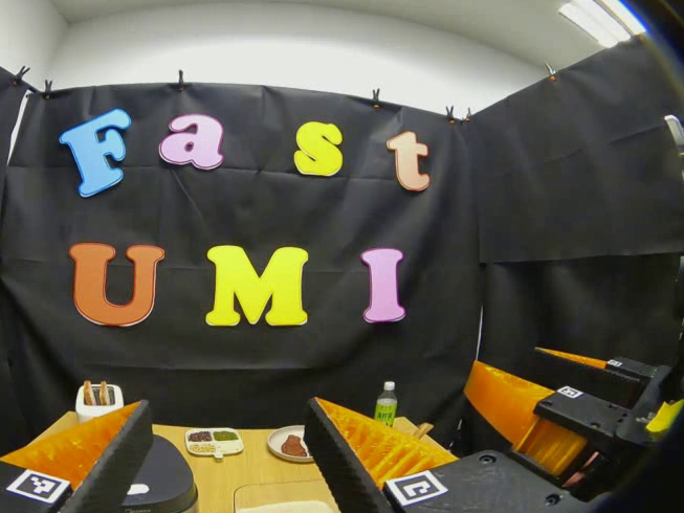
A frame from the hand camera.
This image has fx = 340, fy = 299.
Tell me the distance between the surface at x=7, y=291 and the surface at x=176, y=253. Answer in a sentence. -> The distance separating the surface at x=7, y=291 and the surface at x=176, y=253 is roughly 0.621 metres.
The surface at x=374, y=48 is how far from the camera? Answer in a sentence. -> From the lens, the surface at x=374, y=48 is about 1.460 metres away.
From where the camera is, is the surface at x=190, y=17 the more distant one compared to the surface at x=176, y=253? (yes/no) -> yes
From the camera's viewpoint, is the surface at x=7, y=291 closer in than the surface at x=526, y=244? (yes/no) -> yes
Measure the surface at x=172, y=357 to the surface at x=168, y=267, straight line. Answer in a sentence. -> Taking depth into account, the surface at x=172, y=357 and the surface at x=168, y=267 are 0.335 metres apart.
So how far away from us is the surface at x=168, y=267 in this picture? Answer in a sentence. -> From the look of it, the surface at x=168, y=267 is 0.937 metres from the camera.
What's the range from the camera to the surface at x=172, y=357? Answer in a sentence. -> The estimated depth of the surface at x=172, y=357 from the camera is 0.916 metres.
